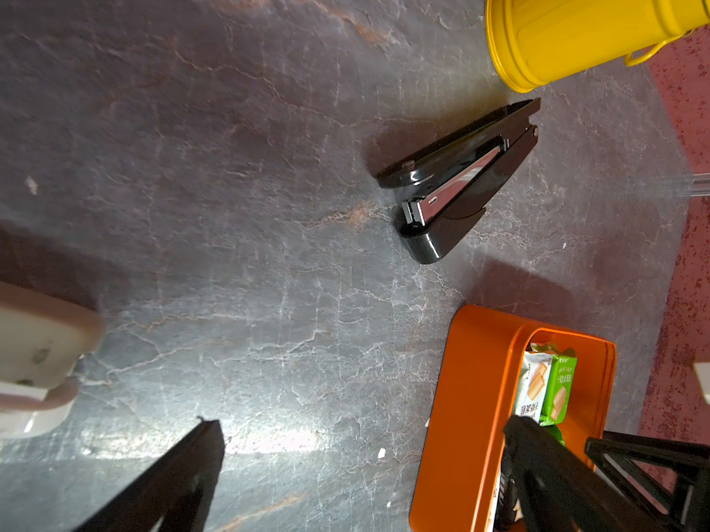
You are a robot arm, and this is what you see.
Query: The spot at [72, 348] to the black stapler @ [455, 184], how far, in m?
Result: 0.202 metres
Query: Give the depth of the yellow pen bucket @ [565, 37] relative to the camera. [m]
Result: 0.197 metres
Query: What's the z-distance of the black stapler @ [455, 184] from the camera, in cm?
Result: 19.8 centimetres
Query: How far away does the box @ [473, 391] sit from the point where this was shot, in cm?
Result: 21.7 centimetres
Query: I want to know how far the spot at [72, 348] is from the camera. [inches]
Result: 4.1 inches
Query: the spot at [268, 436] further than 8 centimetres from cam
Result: Yes
